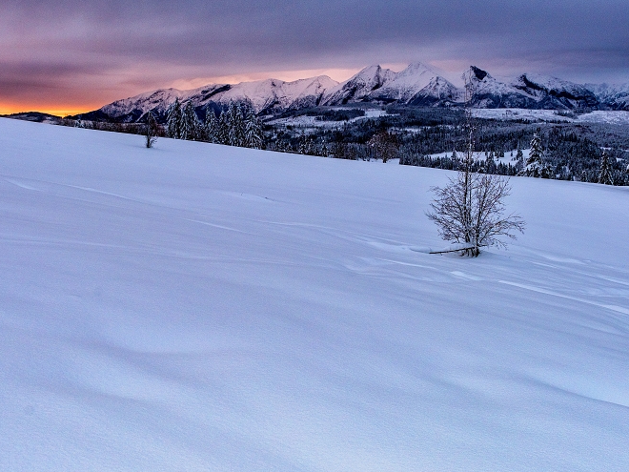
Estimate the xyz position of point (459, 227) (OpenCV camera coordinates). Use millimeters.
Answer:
(3305, -198, 10552)

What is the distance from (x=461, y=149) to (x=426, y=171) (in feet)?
86.4

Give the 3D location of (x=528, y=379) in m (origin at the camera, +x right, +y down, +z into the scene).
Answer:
(1.48, 0.99, 3.23)

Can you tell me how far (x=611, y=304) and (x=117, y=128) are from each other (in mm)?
58832

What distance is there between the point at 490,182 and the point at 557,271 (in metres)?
2.38

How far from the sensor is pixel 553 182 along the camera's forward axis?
36.1 m

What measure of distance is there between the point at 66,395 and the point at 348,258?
5.33 metres

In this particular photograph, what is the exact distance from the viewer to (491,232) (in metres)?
10.4

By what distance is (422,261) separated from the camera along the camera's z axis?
8.14 metres

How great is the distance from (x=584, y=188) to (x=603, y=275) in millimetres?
27385

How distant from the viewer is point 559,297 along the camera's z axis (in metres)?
6.59

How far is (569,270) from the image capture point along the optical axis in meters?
9.84

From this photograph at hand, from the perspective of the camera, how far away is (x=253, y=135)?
62.8 meters

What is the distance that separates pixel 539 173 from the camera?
5359 centimetres

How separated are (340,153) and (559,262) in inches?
2692

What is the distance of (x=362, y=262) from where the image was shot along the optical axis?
7.05 meters

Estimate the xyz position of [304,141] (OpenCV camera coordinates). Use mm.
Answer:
(-1474, -13910, 67225)

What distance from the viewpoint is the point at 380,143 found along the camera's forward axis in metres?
58.9
